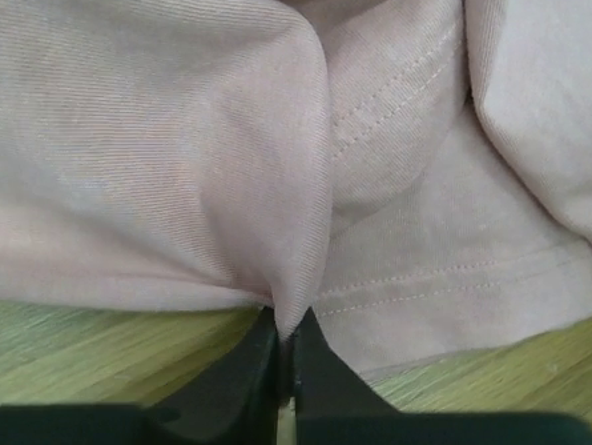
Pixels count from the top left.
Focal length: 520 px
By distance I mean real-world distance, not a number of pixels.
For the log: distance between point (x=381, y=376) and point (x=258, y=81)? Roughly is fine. 0.09 m
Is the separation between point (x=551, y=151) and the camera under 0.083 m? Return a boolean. false
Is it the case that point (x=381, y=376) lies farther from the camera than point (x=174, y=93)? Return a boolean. true
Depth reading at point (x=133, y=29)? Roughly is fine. 0.11 m
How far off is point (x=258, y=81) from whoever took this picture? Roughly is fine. 0.12 m
